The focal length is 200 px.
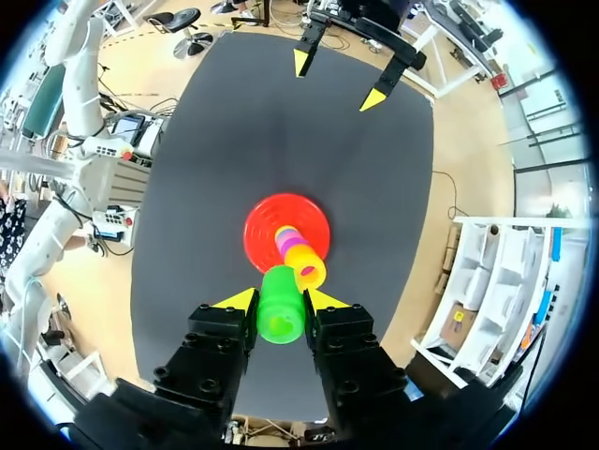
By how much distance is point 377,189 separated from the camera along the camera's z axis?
1.362 feet

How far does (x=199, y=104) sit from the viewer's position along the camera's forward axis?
37.7 centimetres

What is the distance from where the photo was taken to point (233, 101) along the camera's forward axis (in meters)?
0.384

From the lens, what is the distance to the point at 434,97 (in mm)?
1202

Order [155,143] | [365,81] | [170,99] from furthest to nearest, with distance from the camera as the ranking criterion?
[170,99], [155,143], [365,81]

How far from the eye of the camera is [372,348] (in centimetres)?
6.2

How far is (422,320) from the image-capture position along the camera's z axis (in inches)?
47.72

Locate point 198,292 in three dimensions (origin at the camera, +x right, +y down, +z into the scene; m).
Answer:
(-0.200, 0.165, 0.390)

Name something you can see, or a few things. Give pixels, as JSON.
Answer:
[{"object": "green cylinder", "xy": [282, 318]}]

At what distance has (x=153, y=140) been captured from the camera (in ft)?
2.482

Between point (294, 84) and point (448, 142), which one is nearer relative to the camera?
point (294, 84)

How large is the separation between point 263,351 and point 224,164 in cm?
44.3

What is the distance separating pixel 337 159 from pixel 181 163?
1.125 feet

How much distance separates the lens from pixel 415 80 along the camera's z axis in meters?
1.189

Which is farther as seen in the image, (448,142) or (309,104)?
(448,142)

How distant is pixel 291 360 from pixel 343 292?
0.748ft

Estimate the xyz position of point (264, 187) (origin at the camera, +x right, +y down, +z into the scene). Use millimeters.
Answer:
(-48, -65, 395)

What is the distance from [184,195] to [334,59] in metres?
0.519
